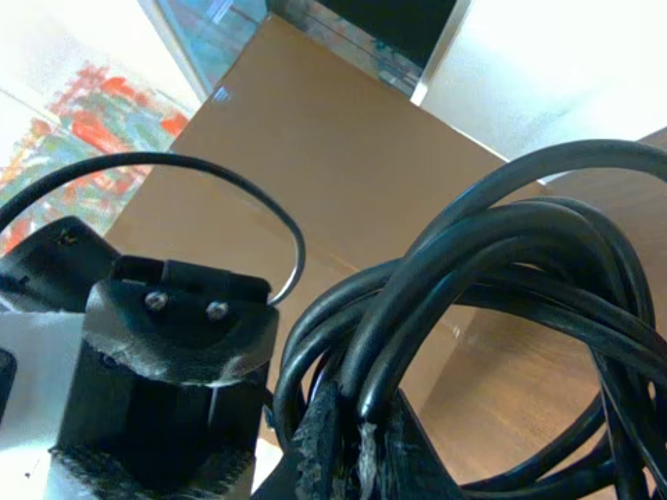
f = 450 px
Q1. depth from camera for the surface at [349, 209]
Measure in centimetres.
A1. 105.2 cm.

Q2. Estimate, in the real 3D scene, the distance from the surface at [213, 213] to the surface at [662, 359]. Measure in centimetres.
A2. 100.6 cm.

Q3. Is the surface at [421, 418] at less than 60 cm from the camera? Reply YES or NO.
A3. NO.

